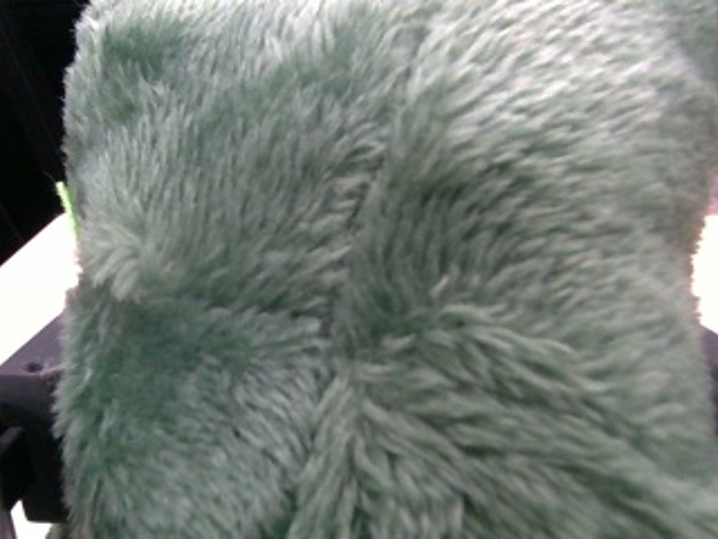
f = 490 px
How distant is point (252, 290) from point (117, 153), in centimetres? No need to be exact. 3 centimetres
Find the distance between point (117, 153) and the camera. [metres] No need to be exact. 0.06 metres
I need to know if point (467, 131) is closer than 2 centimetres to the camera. no
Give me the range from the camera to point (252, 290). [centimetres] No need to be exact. 6 centimetres
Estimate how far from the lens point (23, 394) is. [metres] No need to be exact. 0.08 metres
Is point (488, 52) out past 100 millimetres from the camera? no
